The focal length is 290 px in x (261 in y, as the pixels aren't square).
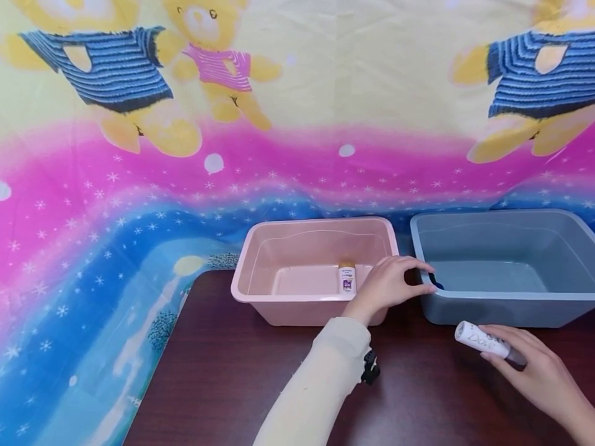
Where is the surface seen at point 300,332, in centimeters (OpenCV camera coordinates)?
(0.7, 28.1, 67.2)

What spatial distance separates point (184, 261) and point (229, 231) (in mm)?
181

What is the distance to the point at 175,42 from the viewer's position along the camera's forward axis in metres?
0.424

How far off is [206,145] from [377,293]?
0.397 metres

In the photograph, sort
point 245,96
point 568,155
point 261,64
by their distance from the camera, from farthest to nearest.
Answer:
point 568,155, point 245,96, point 261,64

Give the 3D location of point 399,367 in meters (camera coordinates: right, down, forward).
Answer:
(0.198, 0.314, 0.558)

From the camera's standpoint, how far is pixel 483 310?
52.4 cm

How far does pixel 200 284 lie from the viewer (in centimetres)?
79.1

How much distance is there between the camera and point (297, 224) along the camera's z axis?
664 mm

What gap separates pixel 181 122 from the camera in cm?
46.4

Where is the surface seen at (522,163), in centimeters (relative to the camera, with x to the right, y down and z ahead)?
(36.7, -10.7, 45.8)

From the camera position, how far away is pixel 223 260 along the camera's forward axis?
780 mm

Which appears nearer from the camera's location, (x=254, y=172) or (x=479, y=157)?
(x=479, y=157)

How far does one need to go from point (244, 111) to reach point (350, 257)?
0.462 m

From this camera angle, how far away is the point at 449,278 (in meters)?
0.726

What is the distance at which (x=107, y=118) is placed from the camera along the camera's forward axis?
45.3cm

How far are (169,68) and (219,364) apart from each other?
0.617 metres

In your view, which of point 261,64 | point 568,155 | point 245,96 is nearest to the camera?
point 261,64

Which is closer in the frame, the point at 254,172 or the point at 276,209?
the point at 254,172

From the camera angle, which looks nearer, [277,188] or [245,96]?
[245,96]

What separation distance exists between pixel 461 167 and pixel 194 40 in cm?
44.6

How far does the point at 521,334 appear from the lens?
0.398m

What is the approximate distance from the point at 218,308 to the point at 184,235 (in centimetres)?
22.1
